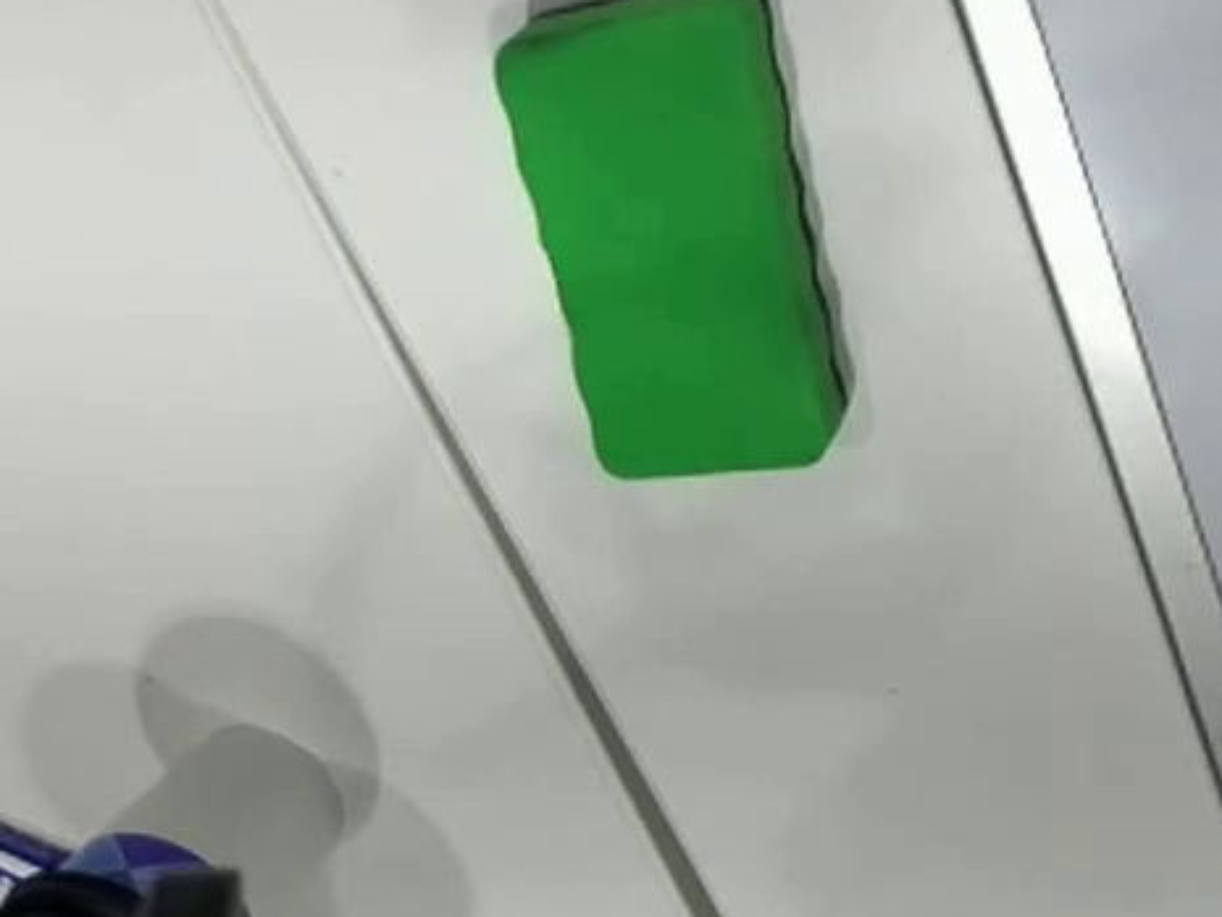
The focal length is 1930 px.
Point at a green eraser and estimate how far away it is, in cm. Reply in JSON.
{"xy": [642, 88], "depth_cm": 39.4}
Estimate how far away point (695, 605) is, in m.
0.479
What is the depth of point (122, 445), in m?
0.528
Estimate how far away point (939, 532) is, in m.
0.437
